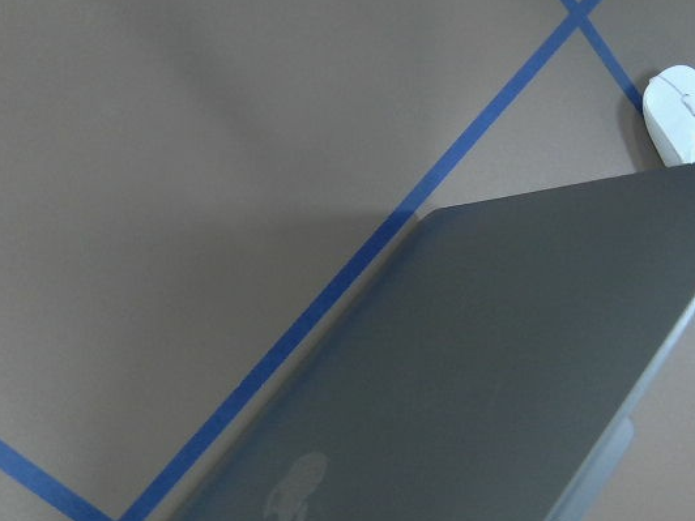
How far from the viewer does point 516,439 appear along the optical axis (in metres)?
0.154

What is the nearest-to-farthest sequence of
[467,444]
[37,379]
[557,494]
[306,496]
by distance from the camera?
[557,494], [467,444], [306,496], [37,379]

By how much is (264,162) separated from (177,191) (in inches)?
1.82

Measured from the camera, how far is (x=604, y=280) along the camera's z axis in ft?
0.580

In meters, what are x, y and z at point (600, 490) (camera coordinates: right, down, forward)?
(0.167, 0.152, 0.393)

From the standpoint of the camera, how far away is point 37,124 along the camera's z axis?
0.279 m

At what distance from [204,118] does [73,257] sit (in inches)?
3.57

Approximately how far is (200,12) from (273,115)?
0.060 m

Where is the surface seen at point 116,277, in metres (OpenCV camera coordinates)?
(-0.109, 0.008, 0.292)

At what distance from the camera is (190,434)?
304 millimetres

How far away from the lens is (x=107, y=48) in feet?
0.945

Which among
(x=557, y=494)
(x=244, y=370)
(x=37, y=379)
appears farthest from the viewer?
(x=244, y=370)

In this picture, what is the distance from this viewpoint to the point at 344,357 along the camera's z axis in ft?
0.945

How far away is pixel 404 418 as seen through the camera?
204 millimetres

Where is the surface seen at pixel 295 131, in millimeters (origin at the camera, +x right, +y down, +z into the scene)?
(-27, -68, 320)

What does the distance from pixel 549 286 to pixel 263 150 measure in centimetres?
17.4

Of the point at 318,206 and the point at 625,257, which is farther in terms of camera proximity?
the point at 318,206

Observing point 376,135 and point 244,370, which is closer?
point 244,370

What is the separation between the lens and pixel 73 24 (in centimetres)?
28.3

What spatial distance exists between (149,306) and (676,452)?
14.63 inches

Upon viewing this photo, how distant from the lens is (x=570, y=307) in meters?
0.179

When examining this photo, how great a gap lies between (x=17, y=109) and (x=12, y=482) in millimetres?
167
